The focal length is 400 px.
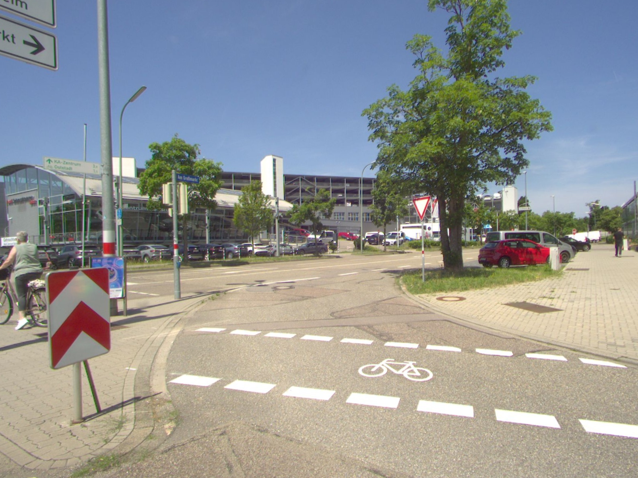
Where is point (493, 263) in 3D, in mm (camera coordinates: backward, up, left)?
(-18831, -1179, -8534)

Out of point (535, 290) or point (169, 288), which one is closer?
point (535, 290)

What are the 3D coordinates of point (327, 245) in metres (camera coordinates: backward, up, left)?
(-53.68, -0.87, -1.26)

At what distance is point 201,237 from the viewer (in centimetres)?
5256

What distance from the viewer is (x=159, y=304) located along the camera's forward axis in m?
10.3

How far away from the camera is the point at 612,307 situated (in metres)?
8.21

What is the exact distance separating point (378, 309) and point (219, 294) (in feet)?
17.3

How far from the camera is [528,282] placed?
1301 cm

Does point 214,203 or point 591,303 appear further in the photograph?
point 214,203

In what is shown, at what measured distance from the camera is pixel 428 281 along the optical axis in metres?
13.5

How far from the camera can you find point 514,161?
49.8 ft

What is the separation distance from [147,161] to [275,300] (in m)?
19.2

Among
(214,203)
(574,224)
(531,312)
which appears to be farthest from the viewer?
(574,224)

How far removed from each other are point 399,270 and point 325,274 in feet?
14.2

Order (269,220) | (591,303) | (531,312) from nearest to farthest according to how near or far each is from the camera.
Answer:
(531,312) < (591,303) < (269,220)

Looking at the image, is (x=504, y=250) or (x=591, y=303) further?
(x=504, y=250)

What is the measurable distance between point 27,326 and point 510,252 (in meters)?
18.5

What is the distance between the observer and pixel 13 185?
2128 inches

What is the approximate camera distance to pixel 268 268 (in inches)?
928

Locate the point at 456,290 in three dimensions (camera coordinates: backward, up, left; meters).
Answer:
(-11.88, -1.53, -4.22)

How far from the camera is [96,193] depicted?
42299 millimetres

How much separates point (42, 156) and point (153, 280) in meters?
10.1

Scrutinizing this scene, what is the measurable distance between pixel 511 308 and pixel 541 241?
1553 centimetres
